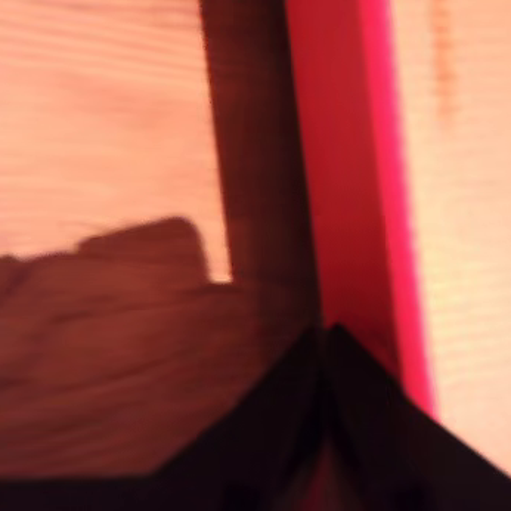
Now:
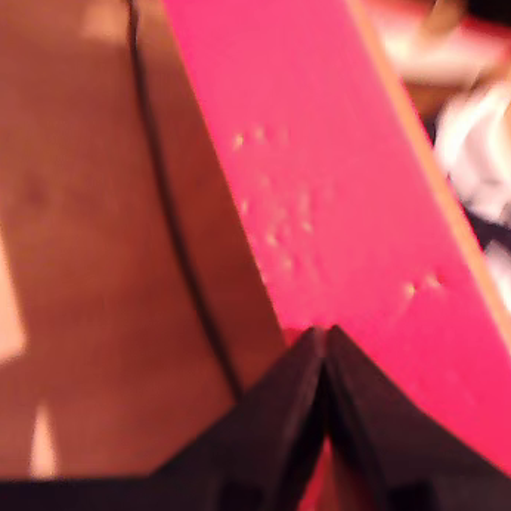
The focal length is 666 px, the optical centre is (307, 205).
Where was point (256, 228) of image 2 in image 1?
moved
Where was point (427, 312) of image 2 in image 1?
moved
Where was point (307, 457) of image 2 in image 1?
on the gripper
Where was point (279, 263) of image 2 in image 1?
moved
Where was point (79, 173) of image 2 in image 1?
out of view
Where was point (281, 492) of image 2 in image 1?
on the gripper
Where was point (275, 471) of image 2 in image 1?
on the gripper
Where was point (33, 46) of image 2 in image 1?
out of view
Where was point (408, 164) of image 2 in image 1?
moved
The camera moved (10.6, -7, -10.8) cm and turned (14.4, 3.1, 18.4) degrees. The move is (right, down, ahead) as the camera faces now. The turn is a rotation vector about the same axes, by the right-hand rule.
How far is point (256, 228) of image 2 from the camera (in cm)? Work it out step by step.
In image 1: it moved, so can't triangulate
Depth: about 14.2 cm
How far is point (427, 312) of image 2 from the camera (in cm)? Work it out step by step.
In image 1: it moved, so can't triangulate
Depth: about 12.4 cm
